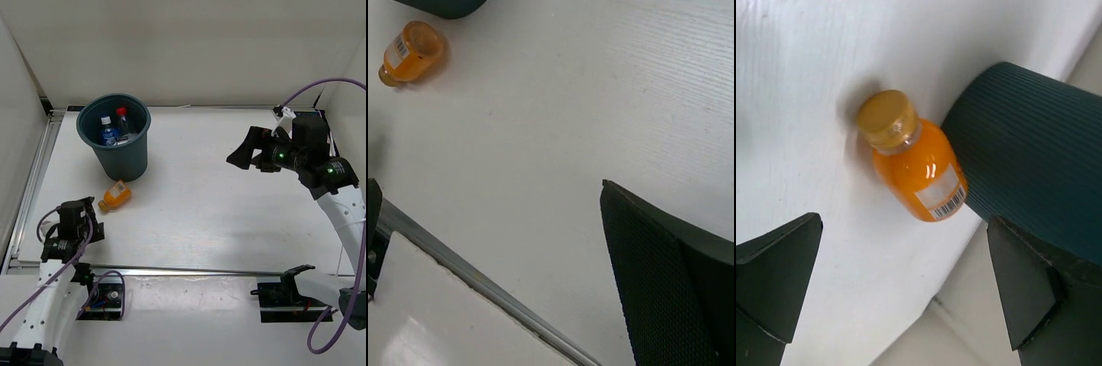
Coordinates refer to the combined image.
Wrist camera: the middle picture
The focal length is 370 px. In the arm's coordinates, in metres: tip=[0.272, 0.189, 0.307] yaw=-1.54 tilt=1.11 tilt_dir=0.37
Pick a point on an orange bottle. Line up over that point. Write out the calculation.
Orange bottle: pixel (411, 52)
Where the gripper would land: (650, 188)
Offset right in the image ≈ -0.295 m
Offset up in the image ≈ 0.183 m
Image right, in the arm's axes = (cos(yaw), sin(yaw)) = (cos(-1.54), sin(-1.54)) = (0.031, -1.000)
Image up, in the arm's axes = (-sin(yaw), cos(yaw)) = (1.000, 0.031)
Move = offset right × image right + offset up × image up = -0.295 × (0.031, -1.000) + 0.183 × (1.000, 0.031) = (0.174, 0.301) m
New position = tip + move = (0.272, 0.189) + (0.174, 0.301) = (0.446, 0.490) m
Distance to move = √(0.174² + 0.301²) = 0.348 m
Lined up already (within 0.02 m)? 0.348 ≥ 0.02, so no
